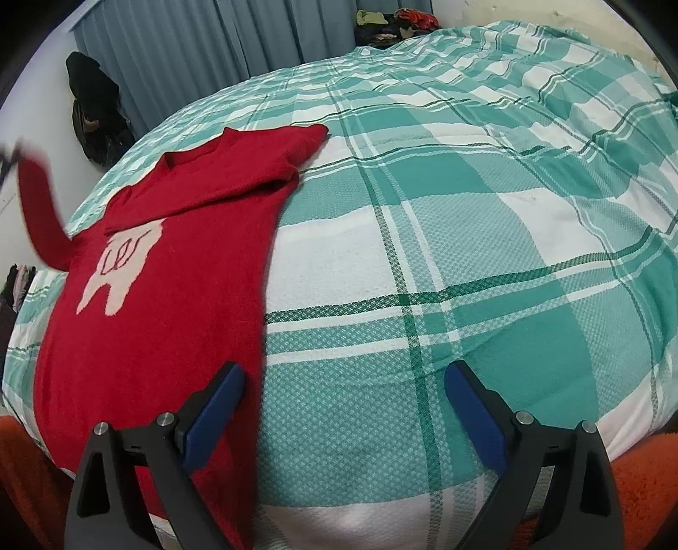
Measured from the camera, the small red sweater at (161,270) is 0.163 m away.
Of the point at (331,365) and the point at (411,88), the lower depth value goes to the point at (331,365).
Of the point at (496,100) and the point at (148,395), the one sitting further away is the point at (496,100).
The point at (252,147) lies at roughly 0.291 m from the camera.
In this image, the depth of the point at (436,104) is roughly 0.309 m.
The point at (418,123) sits 0.270 m from the camera.
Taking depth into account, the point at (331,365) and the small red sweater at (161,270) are 0.149 m apart.
